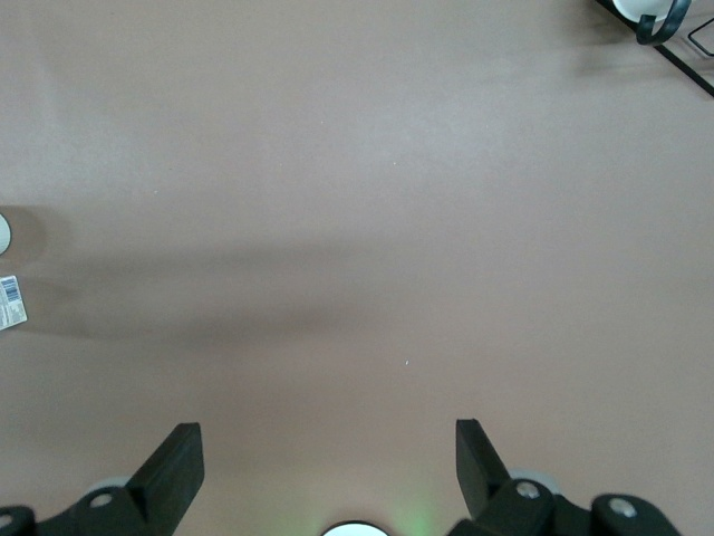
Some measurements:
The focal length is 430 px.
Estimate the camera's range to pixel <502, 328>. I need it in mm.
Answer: 634mm.
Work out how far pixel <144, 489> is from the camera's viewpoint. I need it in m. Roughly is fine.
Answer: 0.11m.
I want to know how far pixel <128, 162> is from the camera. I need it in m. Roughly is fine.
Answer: 0.60m.
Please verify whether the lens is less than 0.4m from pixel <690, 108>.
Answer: Nope.
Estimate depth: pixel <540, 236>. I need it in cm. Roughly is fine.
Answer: 61cm.
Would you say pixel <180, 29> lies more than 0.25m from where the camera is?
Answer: Yep.
